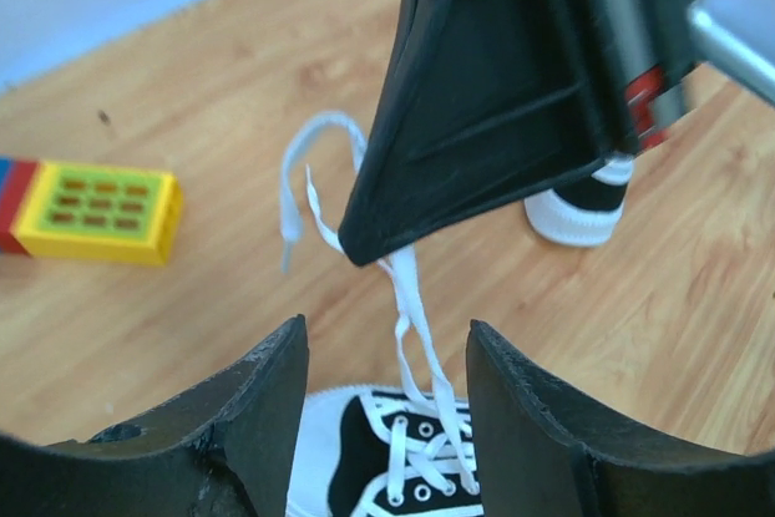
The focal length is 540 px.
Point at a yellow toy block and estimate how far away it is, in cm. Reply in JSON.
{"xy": [101, 212], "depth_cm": 38.1}
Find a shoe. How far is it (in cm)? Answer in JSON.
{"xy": [575, 212], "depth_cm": 42.6}
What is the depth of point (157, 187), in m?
0.397
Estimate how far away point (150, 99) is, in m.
0.479
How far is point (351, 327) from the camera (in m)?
0.402
